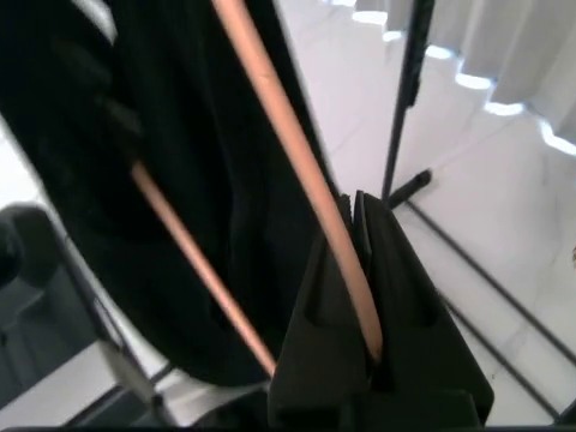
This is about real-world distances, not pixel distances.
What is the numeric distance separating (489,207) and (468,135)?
293 mm

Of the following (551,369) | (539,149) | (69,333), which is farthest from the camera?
(539,149)

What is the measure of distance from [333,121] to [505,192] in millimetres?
649

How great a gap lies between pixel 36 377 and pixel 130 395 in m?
0.10

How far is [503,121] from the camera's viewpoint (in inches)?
52.52

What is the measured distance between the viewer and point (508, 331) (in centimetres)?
101.0

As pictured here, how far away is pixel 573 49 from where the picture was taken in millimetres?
1120

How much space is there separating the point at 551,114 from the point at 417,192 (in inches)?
22.94

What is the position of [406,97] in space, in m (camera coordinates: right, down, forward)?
(0.248, -0.249, 0.794)

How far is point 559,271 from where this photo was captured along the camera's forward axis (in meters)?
1.06

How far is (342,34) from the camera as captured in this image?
5.375 feet

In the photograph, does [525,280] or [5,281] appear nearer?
[5,281]

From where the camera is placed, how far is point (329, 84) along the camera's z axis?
4.984 ft

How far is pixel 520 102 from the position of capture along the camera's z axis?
135.2cm

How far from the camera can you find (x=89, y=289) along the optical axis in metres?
0.45

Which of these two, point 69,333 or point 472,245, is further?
point 472,245

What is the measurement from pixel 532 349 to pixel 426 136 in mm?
761

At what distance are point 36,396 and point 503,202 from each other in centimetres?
125.2

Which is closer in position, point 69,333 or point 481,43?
point 69,333

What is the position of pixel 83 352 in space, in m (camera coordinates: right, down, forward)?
(-0.201, 0.135, 0.400)

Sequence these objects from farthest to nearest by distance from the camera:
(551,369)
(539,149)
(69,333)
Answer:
(539,149), (551,369), (69,333)

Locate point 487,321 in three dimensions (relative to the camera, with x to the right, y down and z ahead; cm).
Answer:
(55.5, 29.1, 103.1)

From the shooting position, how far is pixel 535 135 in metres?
1.29
